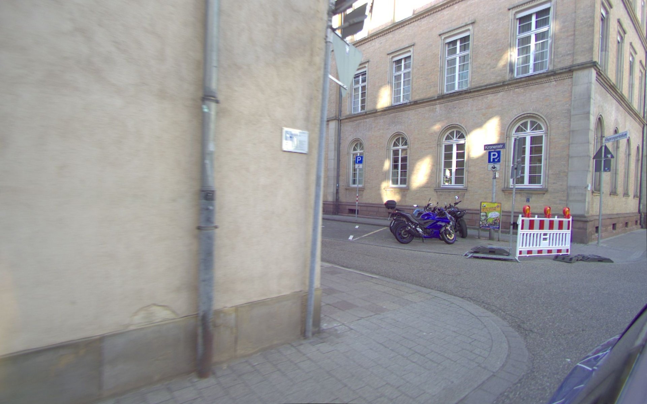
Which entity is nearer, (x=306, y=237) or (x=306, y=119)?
(x=306, y=119)

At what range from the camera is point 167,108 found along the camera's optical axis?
8.20 feet

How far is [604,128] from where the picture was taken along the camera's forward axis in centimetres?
1298

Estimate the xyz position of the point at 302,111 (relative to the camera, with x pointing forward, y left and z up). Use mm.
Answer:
(3313, 165, 827)

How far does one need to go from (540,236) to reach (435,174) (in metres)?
5.11

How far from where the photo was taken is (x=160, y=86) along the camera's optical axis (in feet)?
8.07

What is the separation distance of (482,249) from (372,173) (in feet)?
35.2

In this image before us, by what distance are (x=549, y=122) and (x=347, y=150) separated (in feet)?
34.1

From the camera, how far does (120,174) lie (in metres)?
2.33

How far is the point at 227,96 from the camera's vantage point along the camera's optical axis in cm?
280

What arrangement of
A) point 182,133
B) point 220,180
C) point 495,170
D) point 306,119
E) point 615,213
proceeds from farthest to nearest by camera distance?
point 615,213 > point 495,170 > point 306,119 > point 220,180 > point 182,133

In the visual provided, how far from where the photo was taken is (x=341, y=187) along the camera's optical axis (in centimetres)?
2062

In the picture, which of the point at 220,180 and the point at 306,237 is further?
the point at 306,237

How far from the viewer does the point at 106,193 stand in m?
2.25

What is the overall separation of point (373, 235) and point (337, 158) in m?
9.33

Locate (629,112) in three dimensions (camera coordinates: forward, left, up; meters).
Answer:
(15.68, -14.54, 3.84)

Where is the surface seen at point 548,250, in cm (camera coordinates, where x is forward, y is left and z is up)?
(851, -584, -129)

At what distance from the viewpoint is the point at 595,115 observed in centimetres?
1145

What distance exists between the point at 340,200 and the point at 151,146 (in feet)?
60.5

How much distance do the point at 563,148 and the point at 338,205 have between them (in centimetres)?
1172

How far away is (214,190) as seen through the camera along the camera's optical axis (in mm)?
2702

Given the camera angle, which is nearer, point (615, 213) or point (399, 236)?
point (399, 236)

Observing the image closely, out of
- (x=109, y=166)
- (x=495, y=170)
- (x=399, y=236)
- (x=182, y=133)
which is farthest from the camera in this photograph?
(x=495, y=170)
